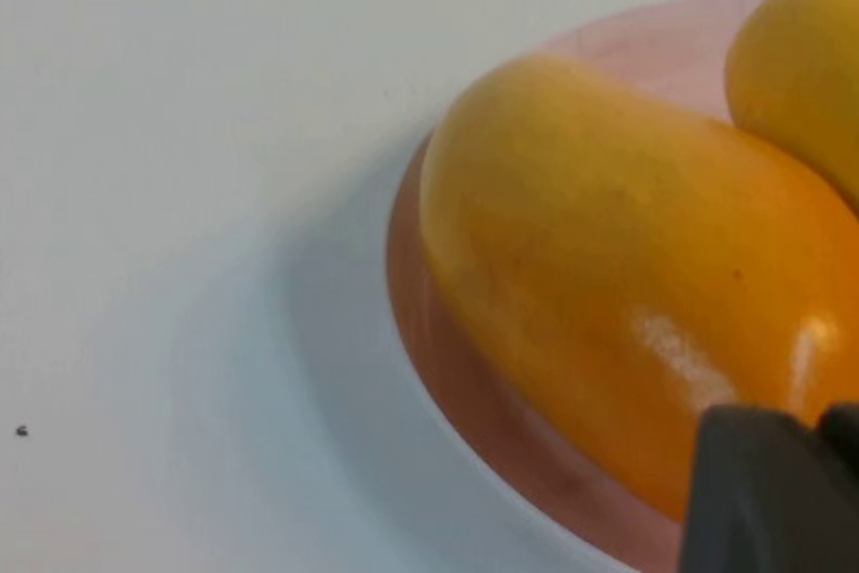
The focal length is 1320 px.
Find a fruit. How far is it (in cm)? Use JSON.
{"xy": [648, 267], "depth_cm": 22.2}
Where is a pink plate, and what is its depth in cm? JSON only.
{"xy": [667, 49], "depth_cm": 33.3}
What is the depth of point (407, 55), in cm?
36.7
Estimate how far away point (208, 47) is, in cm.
38.3
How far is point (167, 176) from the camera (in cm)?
34.2
